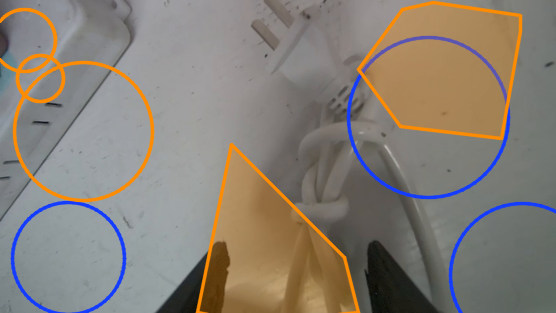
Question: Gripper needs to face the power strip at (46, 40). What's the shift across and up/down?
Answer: 5.0 inches left / 2.8 inches up

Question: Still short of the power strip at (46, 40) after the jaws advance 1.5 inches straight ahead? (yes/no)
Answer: Yes

